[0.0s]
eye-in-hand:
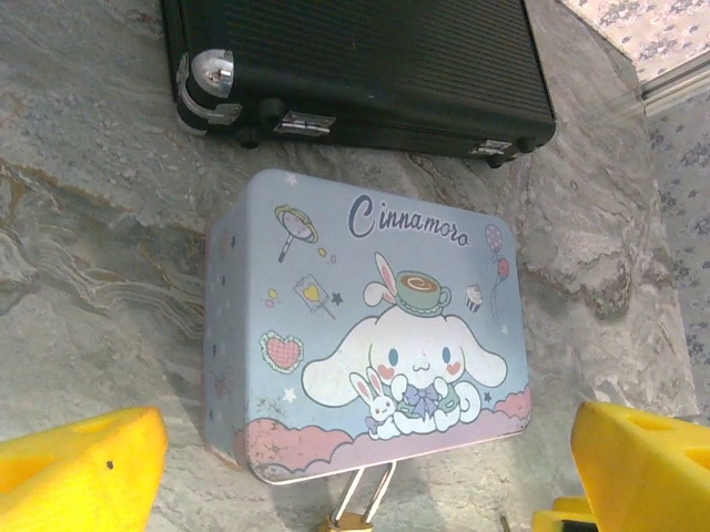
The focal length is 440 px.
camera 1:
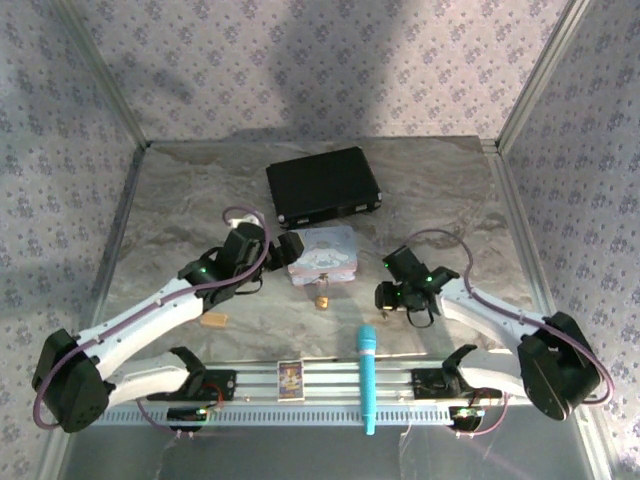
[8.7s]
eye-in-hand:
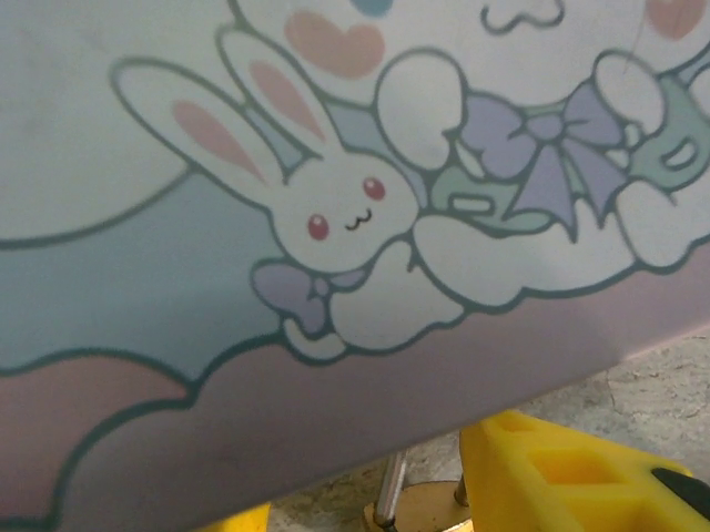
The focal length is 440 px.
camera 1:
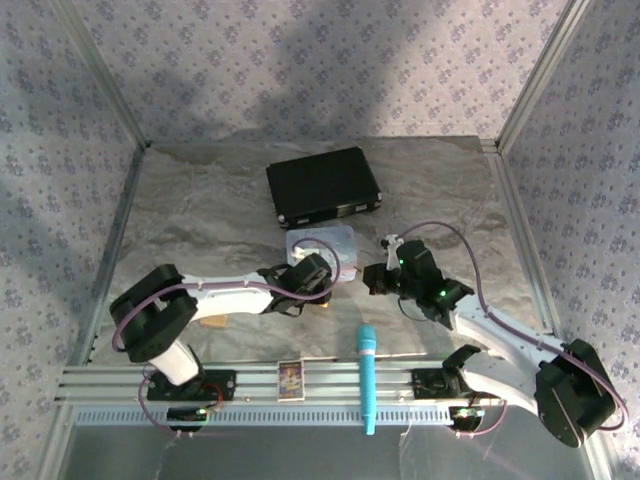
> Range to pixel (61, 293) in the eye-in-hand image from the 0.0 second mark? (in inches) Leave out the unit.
7.8
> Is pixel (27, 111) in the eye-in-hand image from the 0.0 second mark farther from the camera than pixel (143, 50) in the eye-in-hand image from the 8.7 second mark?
Yes
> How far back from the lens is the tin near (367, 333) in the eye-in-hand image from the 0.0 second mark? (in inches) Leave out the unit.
7.9
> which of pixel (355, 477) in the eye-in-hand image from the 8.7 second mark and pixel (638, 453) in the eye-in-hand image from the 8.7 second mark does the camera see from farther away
pixel (355, 477) in the eye-in-hand image from the 8.7 second mark
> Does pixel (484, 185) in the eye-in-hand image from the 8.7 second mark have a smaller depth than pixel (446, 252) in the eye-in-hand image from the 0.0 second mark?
Yes
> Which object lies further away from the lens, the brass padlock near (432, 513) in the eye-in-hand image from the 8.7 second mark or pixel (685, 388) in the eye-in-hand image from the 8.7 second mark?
pixel (685, 388) in the eye-in-hand image from the 8.7 second mark
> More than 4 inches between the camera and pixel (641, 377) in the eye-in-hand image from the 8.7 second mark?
Yes
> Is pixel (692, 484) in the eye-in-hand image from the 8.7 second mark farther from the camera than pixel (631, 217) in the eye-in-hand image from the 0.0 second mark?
No
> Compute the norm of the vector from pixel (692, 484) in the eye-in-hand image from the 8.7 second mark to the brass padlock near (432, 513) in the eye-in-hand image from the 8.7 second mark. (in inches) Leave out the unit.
2.3
